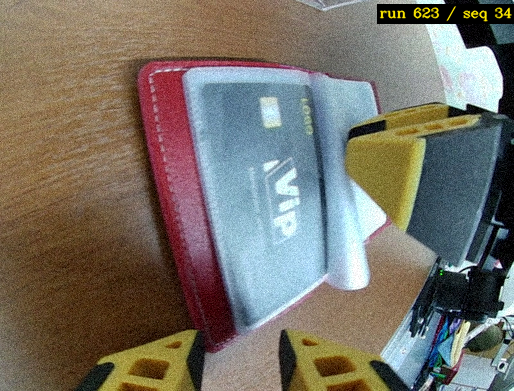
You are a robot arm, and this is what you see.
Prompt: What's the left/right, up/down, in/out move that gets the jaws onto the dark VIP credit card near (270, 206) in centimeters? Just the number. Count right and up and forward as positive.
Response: 0.6, 3.9, 2.7

